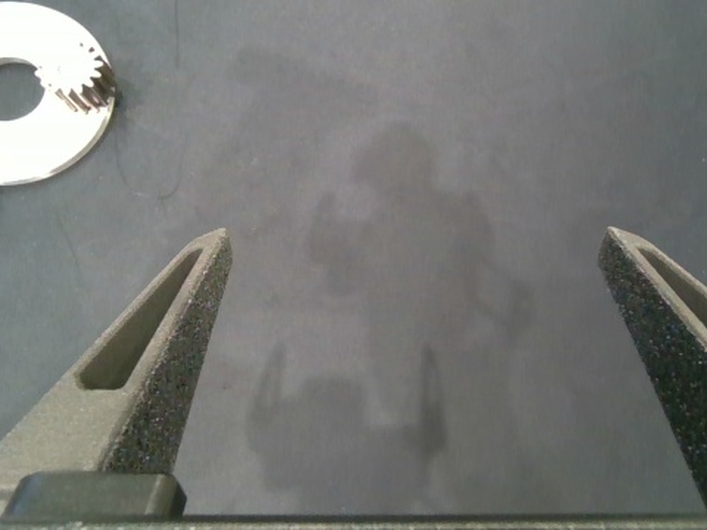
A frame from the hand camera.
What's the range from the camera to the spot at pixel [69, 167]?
The spot at pixel [69, 167] sits 346 mm from the camera.
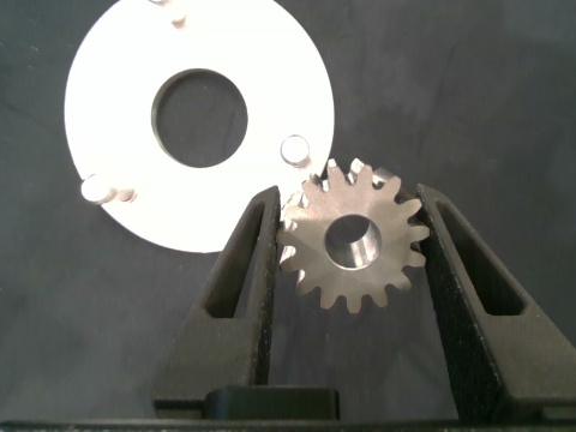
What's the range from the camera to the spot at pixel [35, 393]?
The spot at pixel [35, 393] sits 231 mm from the camera.
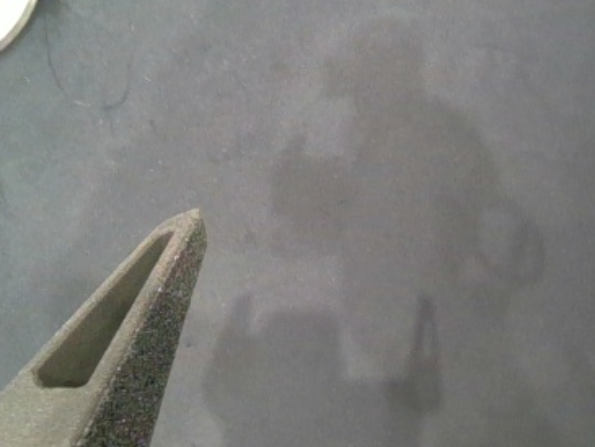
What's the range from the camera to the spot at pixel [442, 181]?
The spot at pixel [442, 181] sits 314 mm from the camera.
